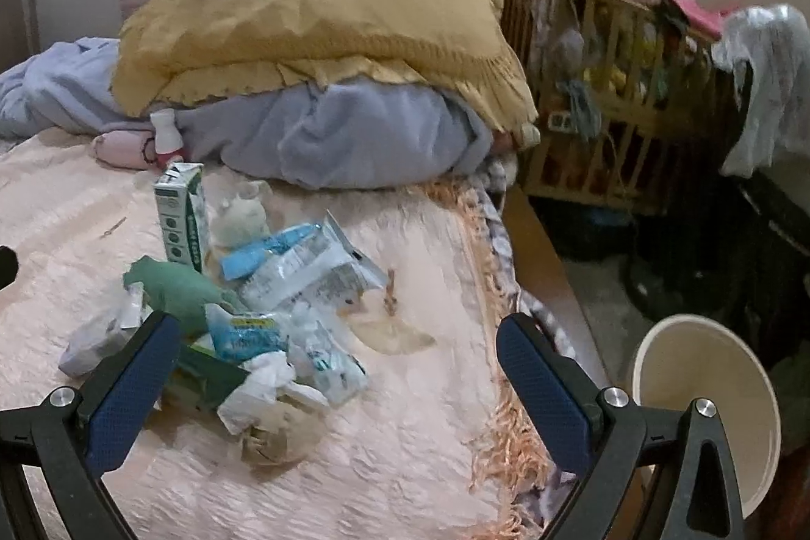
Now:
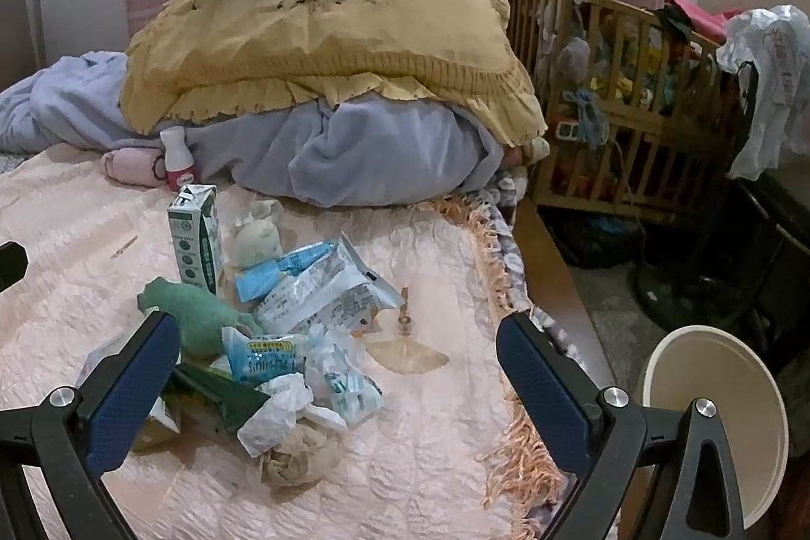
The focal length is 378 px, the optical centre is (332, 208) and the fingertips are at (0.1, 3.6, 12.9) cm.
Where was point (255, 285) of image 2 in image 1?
[241, 264]
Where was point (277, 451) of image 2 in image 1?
[257, 428]
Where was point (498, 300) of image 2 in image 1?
[485, 283]
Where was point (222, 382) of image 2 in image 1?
[204, 359]
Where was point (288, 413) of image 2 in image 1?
[268, 389]
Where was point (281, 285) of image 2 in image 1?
[266, 264]
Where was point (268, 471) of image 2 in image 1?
[248, 448]
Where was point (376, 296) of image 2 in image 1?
[361, 276]
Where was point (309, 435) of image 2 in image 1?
[289, 412]
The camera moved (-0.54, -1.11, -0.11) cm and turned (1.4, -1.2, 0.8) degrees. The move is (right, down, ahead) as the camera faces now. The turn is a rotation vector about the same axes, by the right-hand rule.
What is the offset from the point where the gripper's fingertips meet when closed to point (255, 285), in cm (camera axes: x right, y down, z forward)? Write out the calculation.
Same point in image 1: (241, 264)
Lens distortion: small
With the camera's turn undone = (241, 264) rotated by (-1.4, 1.2, -0.8) degrees = (250, 274)
Shift in y = 274 − 285 = -11 px
Pixels from centre = 274 − 208 = 66 px
Depth = (focal length × move down − pixels from centre × move ahead) / shift = (378 × (-1.11) − 66 × (-0.11)) / (-11) = (-419.58 − (-7.26)) / (-11) = -412.32 / (-11) = 37.5 cm
Right of the camera ≈ -7.9 cm
Down from the camera ≈ 7.8 cm
From the fingertips = (right, down, depth) − fingertips = (-7.9, 7.8, 37.5) − (0.1, 3.6, 12.9) = (-8.0, 4.2, 24.6) cm
Between the fingers? no
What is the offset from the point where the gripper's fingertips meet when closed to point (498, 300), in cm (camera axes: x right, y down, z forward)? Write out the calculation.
Same point in image 1: (485, 283)
Lens distortion: too large to triangulate
Depth by eye ≈ 32.5 cm
Right of the camera ≈ 15.6 cm
Down from the camera ≈ 8.7 cm
From the fingertips = (right, down, depth) − fingertips = (15.6, 8.7, 32.5) − (0.1, 3.6, 12.9) = (15.5, 5.1, 19.6) cm
Between the fingers? no
